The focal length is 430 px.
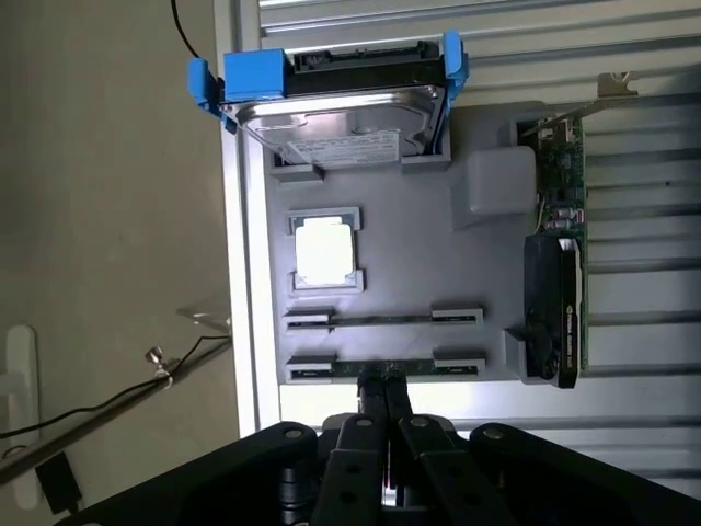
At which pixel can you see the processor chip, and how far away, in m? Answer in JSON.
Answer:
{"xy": [323, 251], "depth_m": 0.320}

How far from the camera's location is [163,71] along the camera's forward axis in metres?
1.26

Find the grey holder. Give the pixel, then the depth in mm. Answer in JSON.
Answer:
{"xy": [482, 253], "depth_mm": 319}

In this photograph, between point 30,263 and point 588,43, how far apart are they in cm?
157.6

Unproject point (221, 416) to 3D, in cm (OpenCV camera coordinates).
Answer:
(-37.1, 43.3, 124.7)

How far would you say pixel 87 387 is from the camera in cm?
133.0

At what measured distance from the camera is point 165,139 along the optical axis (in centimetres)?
126.9

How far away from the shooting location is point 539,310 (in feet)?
0.89

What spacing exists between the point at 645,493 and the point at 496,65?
12.46 inches

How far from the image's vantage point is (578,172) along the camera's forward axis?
24.0 centimetres

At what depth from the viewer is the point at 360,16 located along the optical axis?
0.33 m

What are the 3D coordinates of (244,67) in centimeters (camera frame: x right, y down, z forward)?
(-4.4, -8.5, 18.1)

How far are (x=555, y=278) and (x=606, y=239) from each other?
104mm

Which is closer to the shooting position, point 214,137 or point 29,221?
point 214,137

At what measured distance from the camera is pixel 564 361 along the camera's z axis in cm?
24.8

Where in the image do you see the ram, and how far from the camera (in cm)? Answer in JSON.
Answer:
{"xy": [422, 365], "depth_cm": 32.1}

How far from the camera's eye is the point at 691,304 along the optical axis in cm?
31.2

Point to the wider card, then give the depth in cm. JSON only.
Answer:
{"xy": [559, 295], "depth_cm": 24.8}

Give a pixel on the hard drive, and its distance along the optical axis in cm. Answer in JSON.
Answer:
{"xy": [340, 119], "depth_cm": 20.4}

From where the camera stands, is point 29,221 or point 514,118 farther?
point 29,221

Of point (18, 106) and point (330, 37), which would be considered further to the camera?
point (18, 106)

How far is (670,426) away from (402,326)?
21.2 cm
